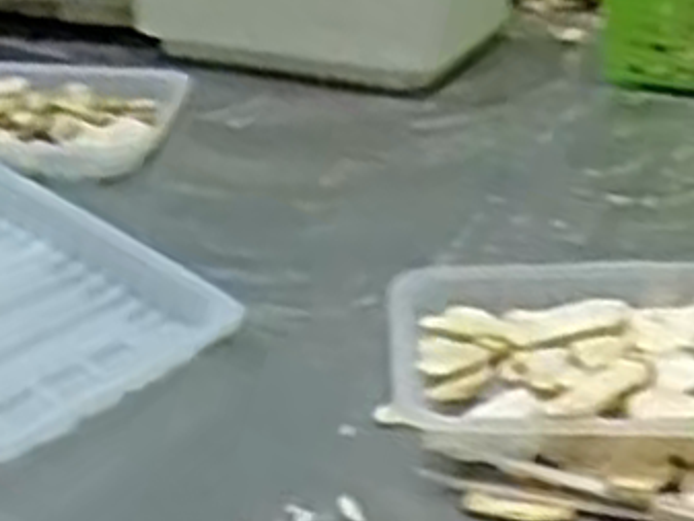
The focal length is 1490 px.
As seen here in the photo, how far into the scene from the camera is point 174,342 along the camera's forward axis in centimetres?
66.5

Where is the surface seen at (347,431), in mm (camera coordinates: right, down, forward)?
(0, 69, 602)

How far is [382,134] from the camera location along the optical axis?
37.37 inches

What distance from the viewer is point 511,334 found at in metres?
0.661

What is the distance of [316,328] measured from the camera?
2.270 feet

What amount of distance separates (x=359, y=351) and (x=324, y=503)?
12.8cm

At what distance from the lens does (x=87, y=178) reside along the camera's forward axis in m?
0.865

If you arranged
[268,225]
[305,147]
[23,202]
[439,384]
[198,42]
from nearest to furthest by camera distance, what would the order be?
1. [439,384]
2. [23,202]
3. [268,225]
4. [305,147]
5. [198,42]

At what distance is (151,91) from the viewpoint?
3.269 feet

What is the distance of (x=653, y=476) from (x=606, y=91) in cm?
49.7

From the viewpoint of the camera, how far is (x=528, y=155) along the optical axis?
0.909 meters

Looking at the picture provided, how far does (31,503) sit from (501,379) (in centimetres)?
19.5

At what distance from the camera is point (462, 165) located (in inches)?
34.49

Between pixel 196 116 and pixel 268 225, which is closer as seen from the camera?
pixel 268 225

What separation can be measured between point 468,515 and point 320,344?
0.152 meters

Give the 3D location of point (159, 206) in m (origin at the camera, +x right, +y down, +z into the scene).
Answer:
(-0.108, -0.031, 0.851)

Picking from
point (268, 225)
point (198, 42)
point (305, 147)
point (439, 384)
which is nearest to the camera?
point (439, 384)

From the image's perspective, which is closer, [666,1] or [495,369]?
[495,369]

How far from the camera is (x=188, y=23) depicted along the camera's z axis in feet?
3.554

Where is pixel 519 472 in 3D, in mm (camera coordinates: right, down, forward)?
(64, 78, 555)

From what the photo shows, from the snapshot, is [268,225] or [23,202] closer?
[23,202]

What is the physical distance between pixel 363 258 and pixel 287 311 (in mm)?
72

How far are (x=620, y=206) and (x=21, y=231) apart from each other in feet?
1.076
